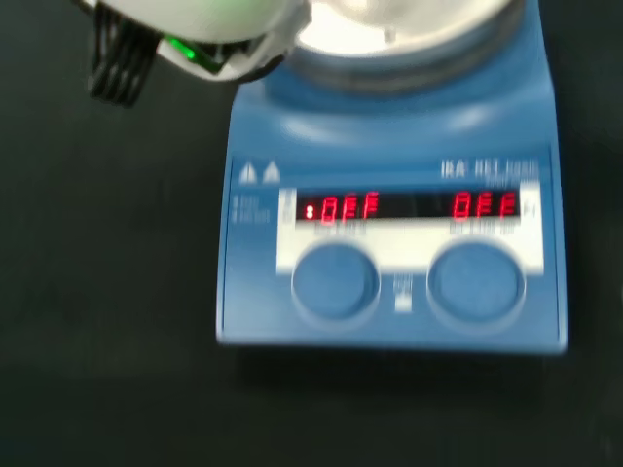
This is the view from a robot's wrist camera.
> How much is the distance from the spot at pixel (391, 101) to the spot at pixel (188, 436)?
(A) 369 millimetres
(B) 198 millimetres
B
> Which has the lower depth value, the spot at pixel (217, 184) or the spot at pixel (188, 436)?
(A) the spot at pixel (217, 184)
(B) the spot at pixel (188, 436)
B
> What is the direct line distance between the spot at pixel (347, 449) and the spot at pixel (75, 396)?
(A) 295 millimetres
(B) 140 millimetres
B
> Camera distance of the spot at pixel (347, 449)?
(A) 271 millimetres
(B) 564 millimetres
A
> Estimate the distance that separates the spot at pixel (217, 184) and the spot at pixel (173, 163).
(A) 35 millimetres
(B) 17 millimetres
(C) 8 millimetres
A
